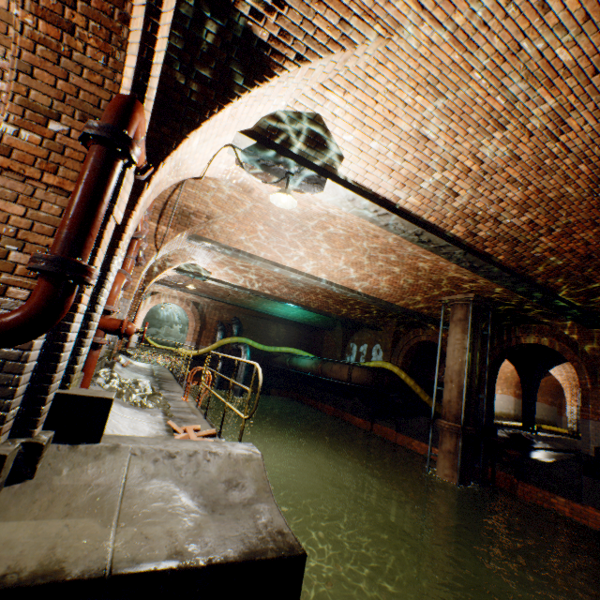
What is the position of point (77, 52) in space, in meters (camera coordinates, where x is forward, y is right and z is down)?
(2.39, -1.78, -1.97)

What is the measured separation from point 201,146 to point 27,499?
3978 mm

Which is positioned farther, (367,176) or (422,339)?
(422,339)

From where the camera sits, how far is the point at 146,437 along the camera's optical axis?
136 inches

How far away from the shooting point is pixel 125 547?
213cm

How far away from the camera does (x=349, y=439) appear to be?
16422mm

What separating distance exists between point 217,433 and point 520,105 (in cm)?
628

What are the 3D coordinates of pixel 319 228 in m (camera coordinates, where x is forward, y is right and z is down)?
(7.48, 0.48, -1.79)

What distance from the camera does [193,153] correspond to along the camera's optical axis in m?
3.96

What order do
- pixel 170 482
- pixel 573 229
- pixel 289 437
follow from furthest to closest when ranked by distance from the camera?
pixel 289 437
pixel 573 229
pixel 170 482

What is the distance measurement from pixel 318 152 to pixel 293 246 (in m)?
4.35

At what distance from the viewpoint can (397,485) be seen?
42.7ft

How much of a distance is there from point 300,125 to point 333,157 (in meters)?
0.70

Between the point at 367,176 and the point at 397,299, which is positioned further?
the point at 397,299

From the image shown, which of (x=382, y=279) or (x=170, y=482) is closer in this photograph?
(x=170, y=482)

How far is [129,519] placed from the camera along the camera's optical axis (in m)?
2.39

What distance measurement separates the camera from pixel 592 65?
2924 mm

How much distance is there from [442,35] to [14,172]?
13.3ft

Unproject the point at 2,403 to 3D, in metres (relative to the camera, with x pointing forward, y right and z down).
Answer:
(2.29, -2.27, 0.79)

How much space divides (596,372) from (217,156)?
13239mm

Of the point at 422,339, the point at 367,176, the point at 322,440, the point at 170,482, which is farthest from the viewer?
the point at 322,440

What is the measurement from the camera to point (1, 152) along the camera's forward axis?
2396 mm

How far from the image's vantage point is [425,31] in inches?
115
